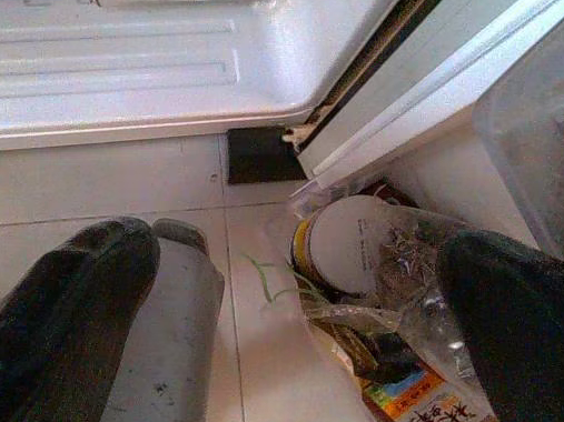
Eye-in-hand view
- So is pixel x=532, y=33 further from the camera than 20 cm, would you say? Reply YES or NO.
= NO.
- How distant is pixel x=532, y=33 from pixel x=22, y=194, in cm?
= 56.7
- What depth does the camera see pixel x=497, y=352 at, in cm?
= 8.5
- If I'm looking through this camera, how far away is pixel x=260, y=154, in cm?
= 54.1
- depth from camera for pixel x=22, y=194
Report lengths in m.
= 0.537
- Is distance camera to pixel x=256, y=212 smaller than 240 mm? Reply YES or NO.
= NO.
